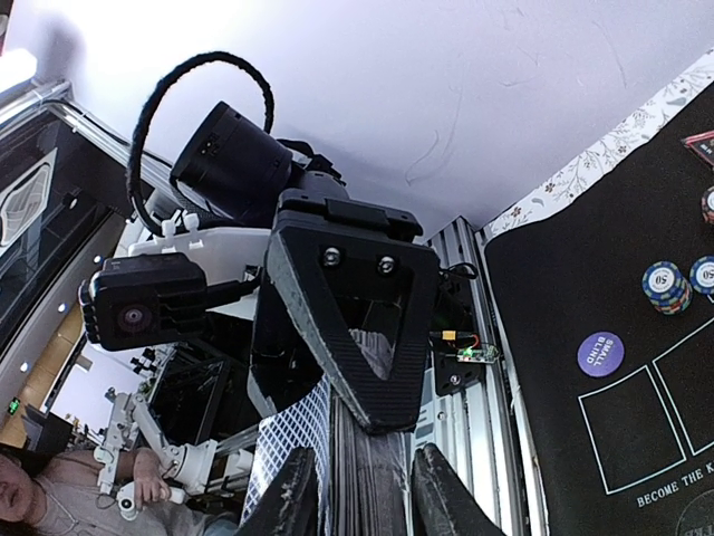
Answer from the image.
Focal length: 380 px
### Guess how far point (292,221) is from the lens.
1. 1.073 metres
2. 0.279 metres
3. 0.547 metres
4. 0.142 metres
4

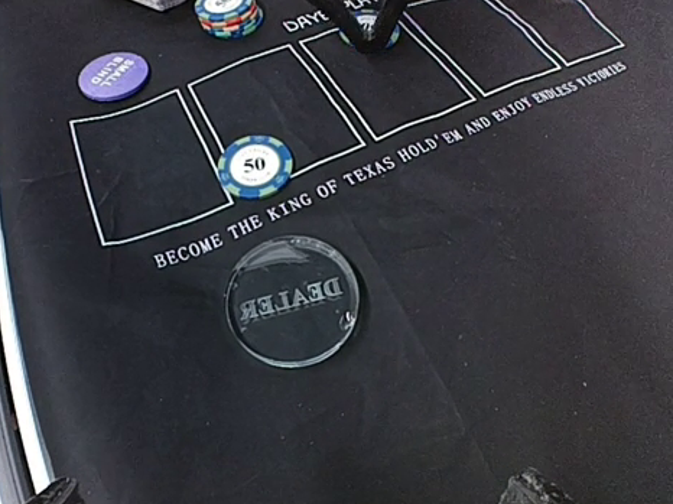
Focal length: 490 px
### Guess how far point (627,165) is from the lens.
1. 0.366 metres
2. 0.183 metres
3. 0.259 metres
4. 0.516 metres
3

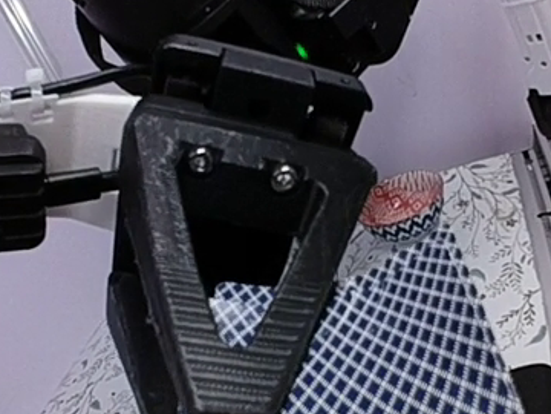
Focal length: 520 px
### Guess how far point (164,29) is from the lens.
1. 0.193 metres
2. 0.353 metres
1

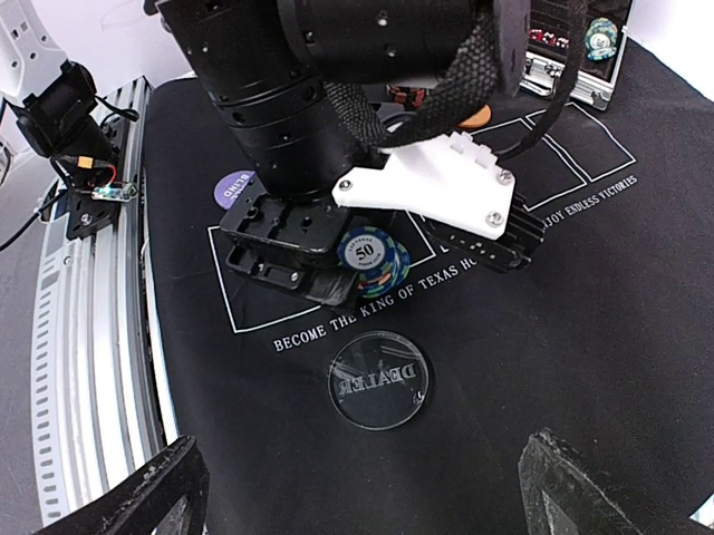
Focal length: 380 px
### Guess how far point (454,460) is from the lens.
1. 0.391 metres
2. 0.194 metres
2

